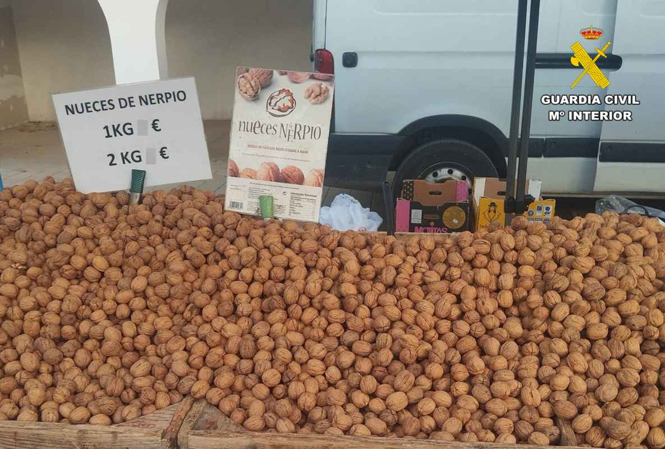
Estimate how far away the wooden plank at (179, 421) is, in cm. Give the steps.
Opposite edges: (185, 397), (169, 448)
True span ≈ 17.0 cm
Span in the image = sqrt((185 - 169)^2 + (448 - 397)^2) = 53 px
Focal length ≈ 540 px
Distance from the camera = focal length * true span / span in the image = 540 * 17.0 / 53 = 173.2 cm
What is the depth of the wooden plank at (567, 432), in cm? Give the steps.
Opposite edges: (561, 418), (566, 446)
True span ≈ 8.7 cm
Span in the image = sqrt((566 - 561)^2 + (446 - 418)^2) = 28 px
Distance from the camera = focal length * true span / span in the image = 540 * 8.7 / 28 = 167.8 cm
